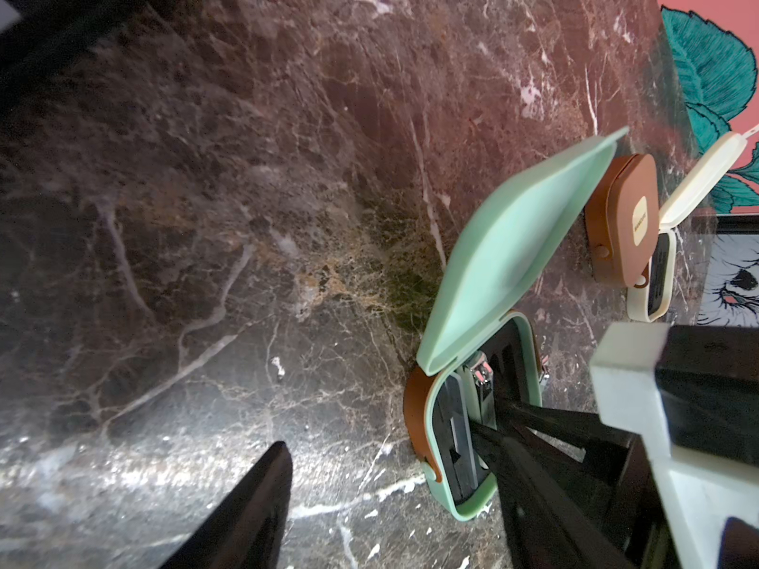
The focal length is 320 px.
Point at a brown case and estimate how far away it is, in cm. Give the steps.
Position in the image: (623, 206)
Edges: (619, 157), (623, 287)
Size in pixels = sqrt((623 - 619)^2 + (287 - 157)^2) = 130 px
Actual size: about 12.0 cm
Distance from the camera = focal length * actual size / size in pixels = 320 * 12.0 / 130 = 29.5 cm
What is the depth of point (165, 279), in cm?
11.3
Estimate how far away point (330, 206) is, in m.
0.15
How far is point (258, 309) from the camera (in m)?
0.13
